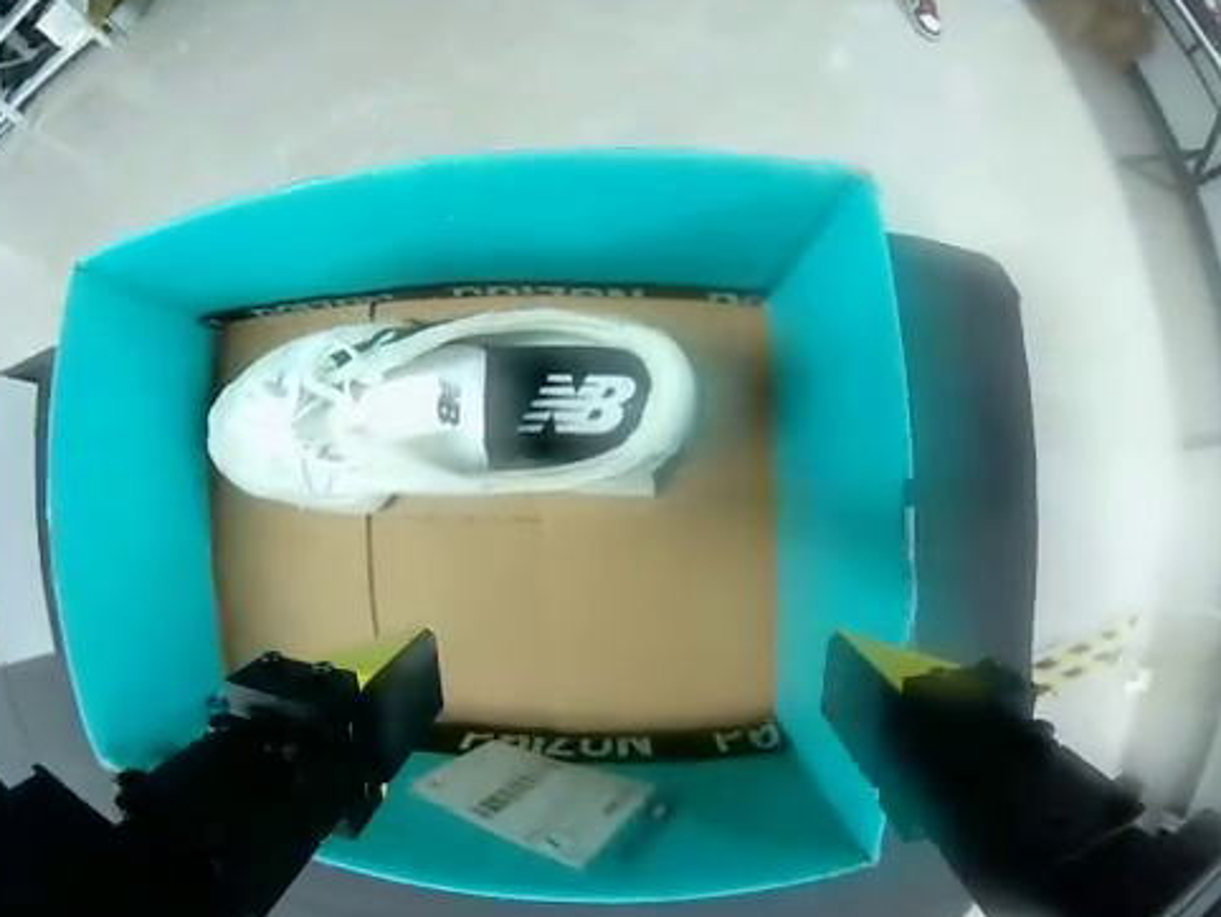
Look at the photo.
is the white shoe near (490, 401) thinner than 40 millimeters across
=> no
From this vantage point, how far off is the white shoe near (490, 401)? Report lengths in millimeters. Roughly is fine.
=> 235 millimeters
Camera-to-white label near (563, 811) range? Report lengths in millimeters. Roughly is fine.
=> 210 millimeters
